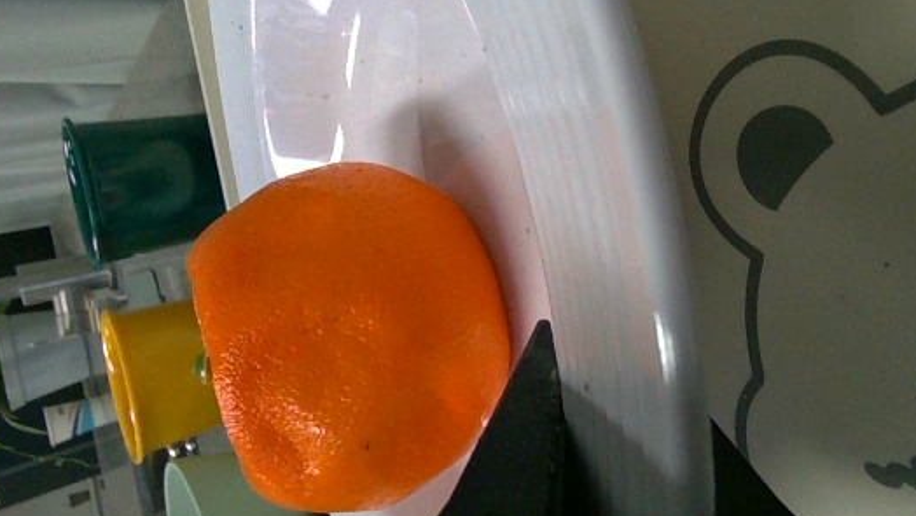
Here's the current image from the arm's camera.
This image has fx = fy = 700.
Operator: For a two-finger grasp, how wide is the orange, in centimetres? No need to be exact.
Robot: about 6 cm
